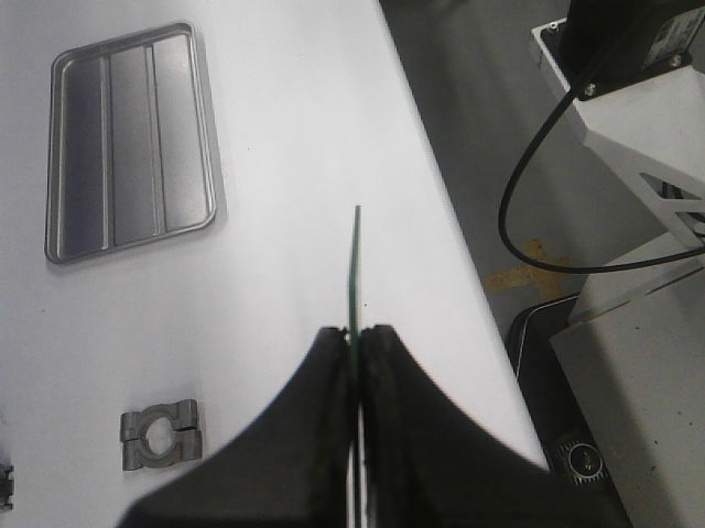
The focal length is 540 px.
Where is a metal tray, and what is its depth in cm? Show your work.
Position in the image: (130, 175)
Edge pixels: (49, 150), (206, 134)
Size in the image = √((206 - 49)² + (150 - 134)²) = 158 px
True size ≈ 14.3 cm
Depth = focal length · true size / size in the image = 540 · 14.3 / 158 = 48.9 cm
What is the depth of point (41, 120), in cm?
51.5
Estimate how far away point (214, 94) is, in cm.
49.8
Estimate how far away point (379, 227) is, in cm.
41.7
